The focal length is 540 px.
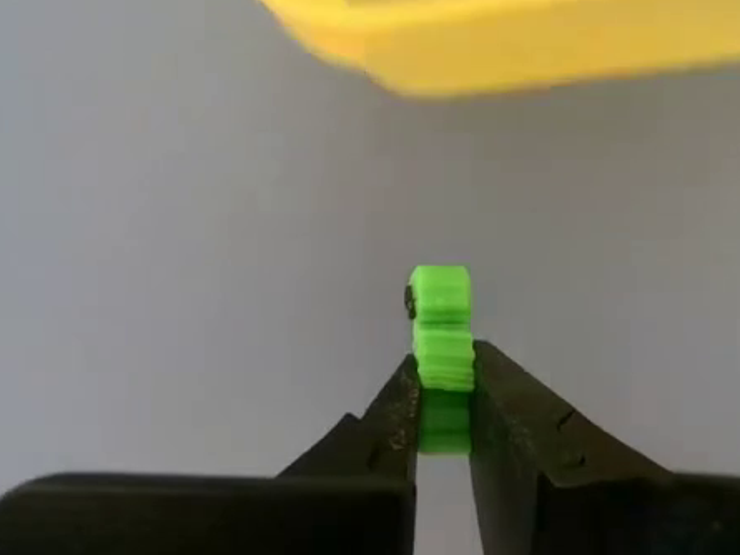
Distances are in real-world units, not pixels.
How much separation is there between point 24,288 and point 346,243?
0.09 m

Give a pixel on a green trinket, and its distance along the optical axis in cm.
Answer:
(439, 333), 10.0 cm

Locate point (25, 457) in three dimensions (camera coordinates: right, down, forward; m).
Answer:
(-0.092, 0.048, 0.142)

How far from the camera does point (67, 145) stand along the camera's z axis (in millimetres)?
134

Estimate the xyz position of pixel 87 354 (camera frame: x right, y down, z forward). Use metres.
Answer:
(-0.073, 0.020, 0.138)

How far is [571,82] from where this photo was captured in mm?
120

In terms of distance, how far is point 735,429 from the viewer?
0.12 metres

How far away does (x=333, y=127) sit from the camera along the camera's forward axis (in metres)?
0.13

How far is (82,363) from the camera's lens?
138mm

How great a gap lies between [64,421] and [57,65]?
0.297ft

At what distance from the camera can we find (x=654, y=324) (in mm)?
123

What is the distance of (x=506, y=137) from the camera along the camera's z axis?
12.3cm

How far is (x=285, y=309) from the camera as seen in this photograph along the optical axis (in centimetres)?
13.1

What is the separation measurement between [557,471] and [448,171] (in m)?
0.08
